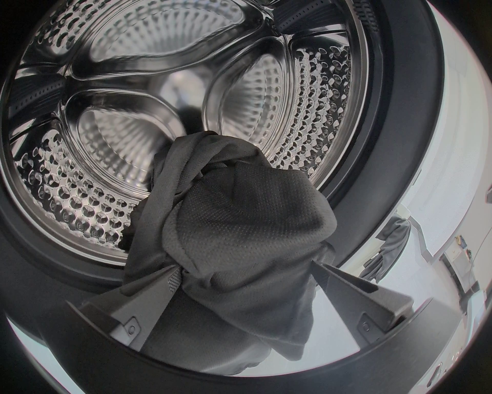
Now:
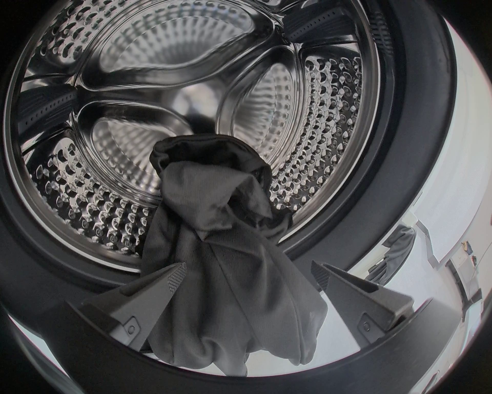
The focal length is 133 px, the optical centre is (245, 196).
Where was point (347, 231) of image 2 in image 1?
[341, 218]
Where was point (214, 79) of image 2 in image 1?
[202, 68]
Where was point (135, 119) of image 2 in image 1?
[123, 108]
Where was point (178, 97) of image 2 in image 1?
[166, 85]
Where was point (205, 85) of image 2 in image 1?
[194, 75]
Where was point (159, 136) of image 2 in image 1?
[146, 127]
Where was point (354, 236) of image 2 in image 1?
[349, 223]
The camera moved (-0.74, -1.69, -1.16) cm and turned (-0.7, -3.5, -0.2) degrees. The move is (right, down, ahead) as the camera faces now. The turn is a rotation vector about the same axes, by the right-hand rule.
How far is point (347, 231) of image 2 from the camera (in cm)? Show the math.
Match in image 1: (341, 218)
Lens distortion: too large to triangulate
Depth by eye: about 12.1 cm
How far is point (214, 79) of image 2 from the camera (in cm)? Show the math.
Match in image 1: (202, 68)
Lens distortion: too large to triangulate
Depth by eye: about 17.4 cm
